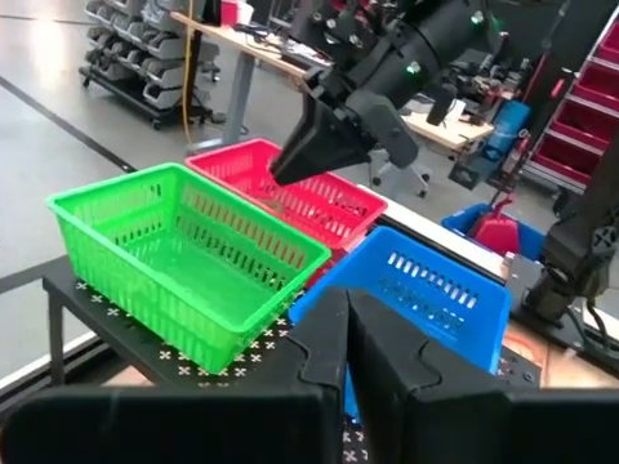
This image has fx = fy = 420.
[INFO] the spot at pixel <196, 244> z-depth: 34.2 cm
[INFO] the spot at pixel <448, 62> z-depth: 32.4 cm
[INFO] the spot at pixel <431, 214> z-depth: 291.8 cm
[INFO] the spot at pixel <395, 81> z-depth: 31.6 cm
